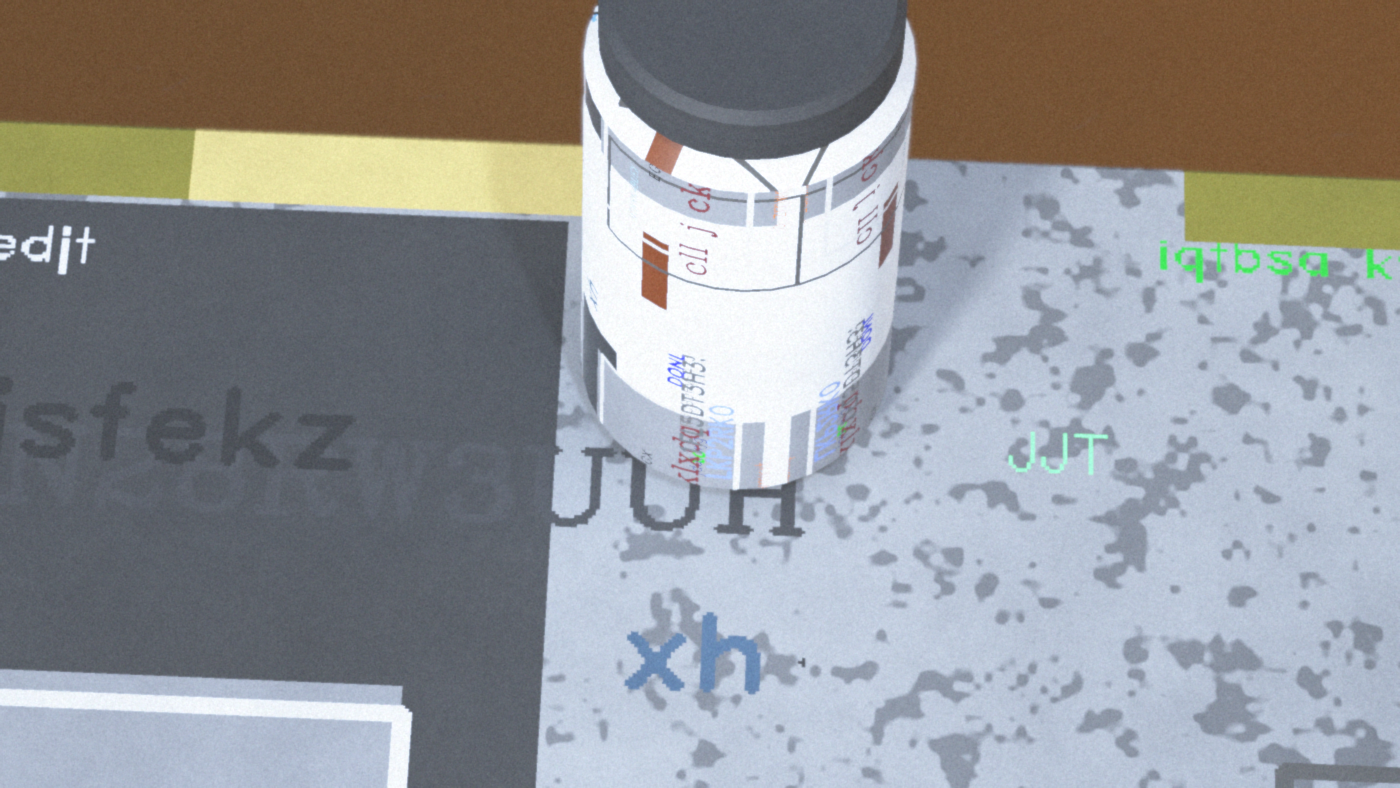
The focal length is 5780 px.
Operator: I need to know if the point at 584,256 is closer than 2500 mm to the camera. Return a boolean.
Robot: True
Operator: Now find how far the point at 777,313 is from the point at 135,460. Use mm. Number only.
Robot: 148
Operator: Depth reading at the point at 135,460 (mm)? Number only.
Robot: 1191
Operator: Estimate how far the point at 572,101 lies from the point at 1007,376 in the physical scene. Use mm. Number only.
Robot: 901
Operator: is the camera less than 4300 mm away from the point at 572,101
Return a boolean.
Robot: True
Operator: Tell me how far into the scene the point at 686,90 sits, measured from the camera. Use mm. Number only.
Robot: 1084
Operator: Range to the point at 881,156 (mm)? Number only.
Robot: 1107
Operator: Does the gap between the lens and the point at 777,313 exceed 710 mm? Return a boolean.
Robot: True
